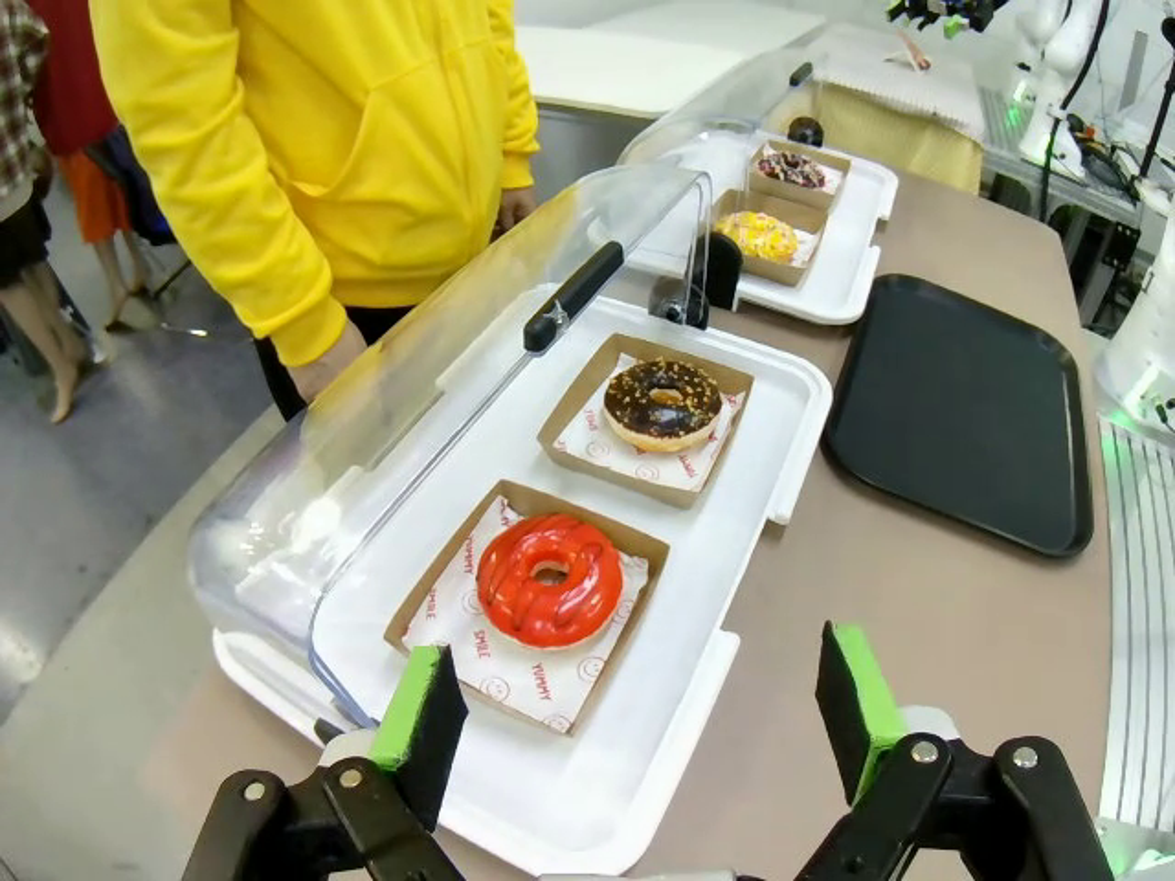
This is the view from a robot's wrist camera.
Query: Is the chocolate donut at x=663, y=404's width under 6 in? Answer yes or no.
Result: Yes
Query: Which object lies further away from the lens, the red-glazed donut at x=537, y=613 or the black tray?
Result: Looks like the black tray.
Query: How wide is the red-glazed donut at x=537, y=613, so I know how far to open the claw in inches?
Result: I'd say 3.5 in.
